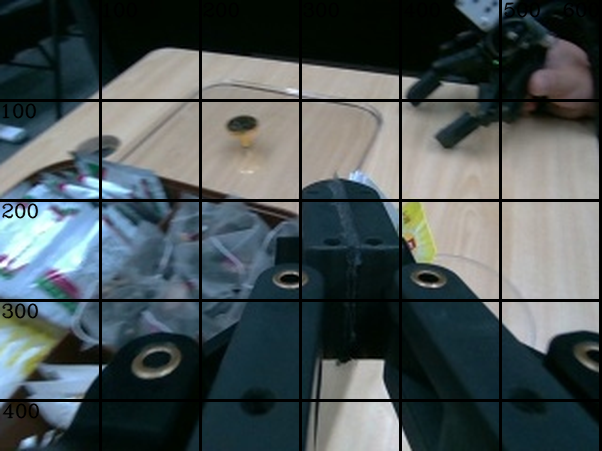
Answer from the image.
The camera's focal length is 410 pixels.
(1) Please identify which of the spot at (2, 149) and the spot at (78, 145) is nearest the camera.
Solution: the spot at (78, 145)
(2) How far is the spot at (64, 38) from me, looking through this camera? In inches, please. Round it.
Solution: 95 inches
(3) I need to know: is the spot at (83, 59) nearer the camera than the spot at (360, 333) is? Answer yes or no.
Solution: no
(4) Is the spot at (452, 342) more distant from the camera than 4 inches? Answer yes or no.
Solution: no
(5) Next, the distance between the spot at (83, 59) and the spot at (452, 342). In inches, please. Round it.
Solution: 105 inches
